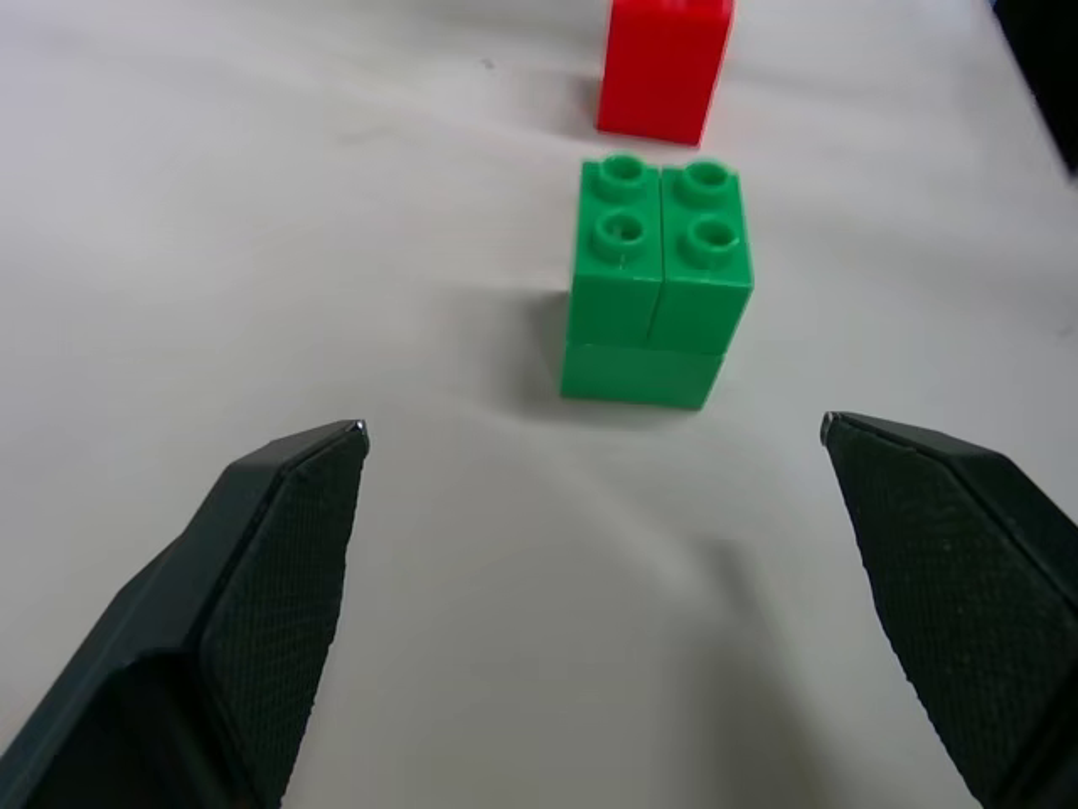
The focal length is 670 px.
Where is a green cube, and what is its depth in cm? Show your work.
Pixel: (619, 223)
Edges: (611, 342), (629, 156)
Span in pixels = √((629 - 611)² + (342 - 156)²) = 187 px
Physical span ≈ 3.7 cm
Distance = focal length × physical span / span in pixels = 670 × 3.7 / 187 = 13.3 cm
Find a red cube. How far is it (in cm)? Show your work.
Pixel: (664, 42)
Edges: (606, 59), (718, 73)
Span in pixels = √((718 - 606)² + (73 - 59)²) = 113 px
Physical span ≈ 3.0 cm
Distance = focal length × physical span / span in pixels = 670 × 3.0 / 113 = 17.8 cm
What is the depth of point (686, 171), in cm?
12.6
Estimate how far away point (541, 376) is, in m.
0.144
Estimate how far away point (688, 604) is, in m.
0.116
